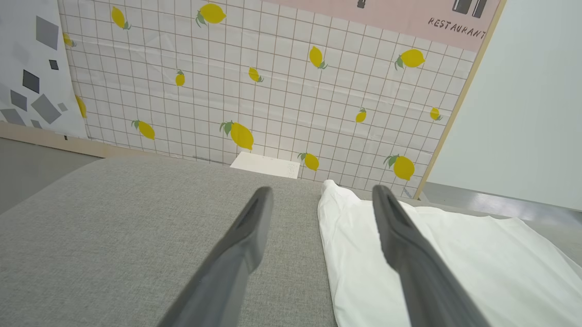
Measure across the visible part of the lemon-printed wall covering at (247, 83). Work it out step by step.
Actual size ≈ 119.6 cm
Edge pixels: (67, 53), (447, 117)
Apparent size = sqrt((447 - 67)^2 + (117 - 53)^2) = 385 px
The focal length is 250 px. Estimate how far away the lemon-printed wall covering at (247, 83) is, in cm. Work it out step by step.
Depth = focal length * actual size / apparent size = 250 * 119.6 / 385 = 77.7 cm
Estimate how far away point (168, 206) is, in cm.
28.9
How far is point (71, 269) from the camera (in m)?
0.21
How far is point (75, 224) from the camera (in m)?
0.25
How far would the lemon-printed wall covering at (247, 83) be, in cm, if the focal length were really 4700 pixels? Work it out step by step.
Depth = focal length * actual size / apparent size = 4700 * 119.6 / 385 = 1460.1 cm
